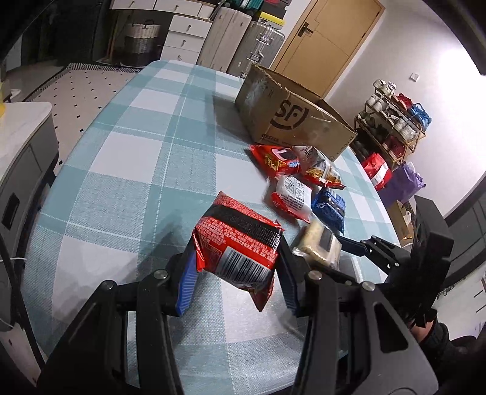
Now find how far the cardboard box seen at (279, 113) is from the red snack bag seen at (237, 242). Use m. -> 0.220 m.
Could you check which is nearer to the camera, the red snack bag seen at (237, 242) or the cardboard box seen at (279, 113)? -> The red snack bag.
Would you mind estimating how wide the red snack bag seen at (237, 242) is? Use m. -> 0.052 m.
